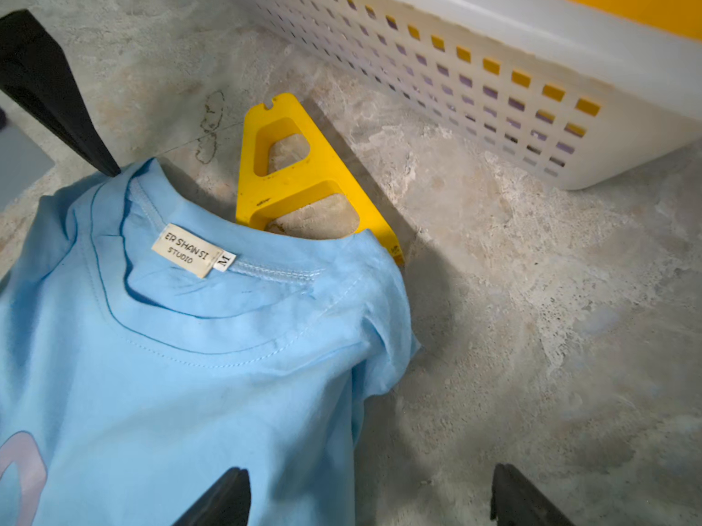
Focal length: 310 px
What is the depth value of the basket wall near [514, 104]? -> About 114 mm.
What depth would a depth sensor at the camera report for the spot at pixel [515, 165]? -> Its depth is about 156 mm.
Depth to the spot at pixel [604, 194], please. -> Somewhere near 144 mm.
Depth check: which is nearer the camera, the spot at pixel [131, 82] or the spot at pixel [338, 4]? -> The spot at pixel [338, 4] is the nearer one.
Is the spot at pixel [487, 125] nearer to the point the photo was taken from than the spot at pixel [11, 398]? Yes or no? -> yes
